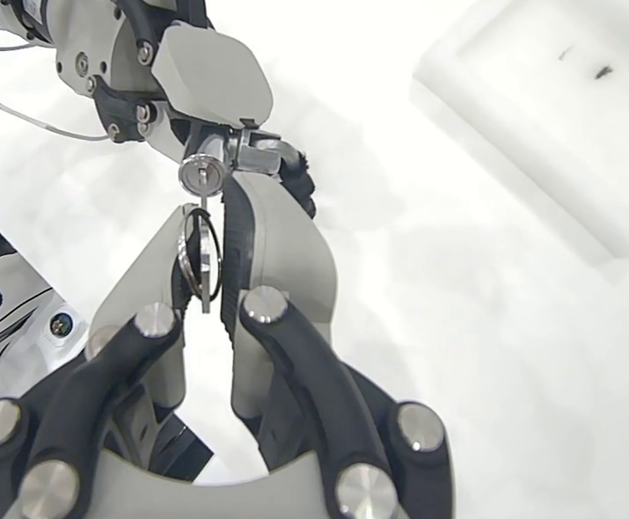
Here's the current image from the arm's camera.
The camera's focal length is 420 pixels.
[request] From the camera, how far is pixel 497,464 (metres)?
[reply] 0.454 metres.
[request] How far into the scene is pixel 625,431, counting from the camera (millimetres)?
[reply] 448 millimetres.
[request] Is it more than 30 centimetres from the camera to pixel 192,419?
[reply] Yes.
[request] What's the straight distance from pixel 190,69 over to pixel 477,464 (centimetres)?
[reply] 45.3 centimetres.
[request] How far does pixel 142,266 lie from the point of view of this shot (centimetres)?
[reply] 9.8 centimetres.
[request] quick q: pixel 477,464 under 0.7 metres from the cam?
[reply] Yes.
